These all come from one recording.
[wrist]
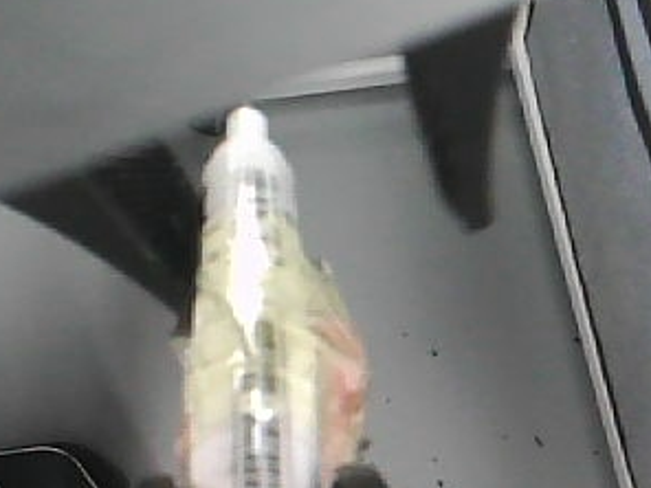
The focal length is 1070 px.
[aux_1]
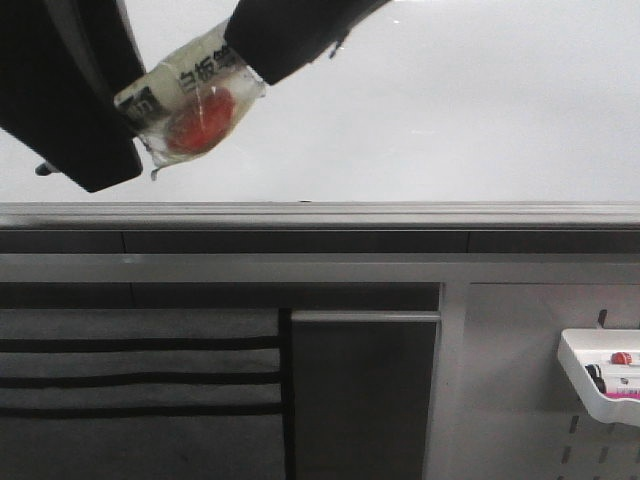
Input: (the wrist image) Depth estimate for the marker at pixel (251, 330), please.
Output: 124 millimeters.
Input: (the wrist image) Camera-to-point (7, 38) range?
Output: 46 millimeters.
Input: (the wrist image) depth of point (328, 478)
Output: 114 millimeters.
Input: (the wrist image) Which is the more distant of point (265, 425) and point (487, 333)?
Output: Point (487, 333).
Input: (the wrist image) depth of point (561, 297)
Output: 1142 millimeters.
